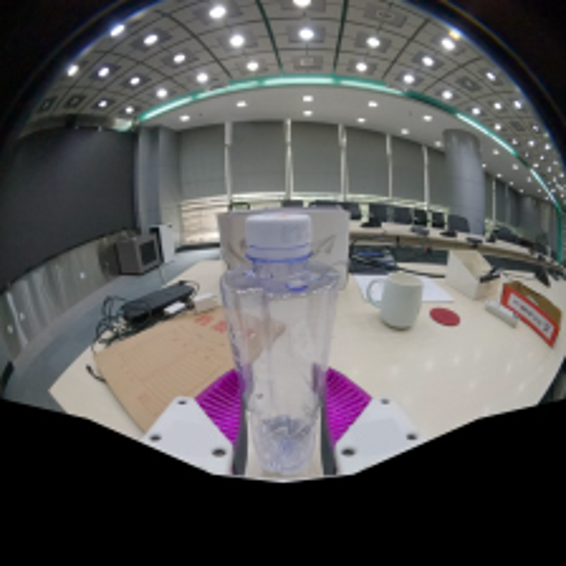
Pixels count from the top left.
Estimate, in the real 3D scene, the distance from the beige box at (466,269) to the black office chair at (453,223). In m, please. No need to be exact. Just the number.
3.46
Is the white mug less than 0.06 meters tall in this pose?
No
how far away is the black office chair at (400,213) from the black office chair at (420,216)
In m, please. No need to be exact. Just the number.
0.76
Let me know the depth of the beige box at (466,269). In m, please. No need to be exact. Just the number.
0.52
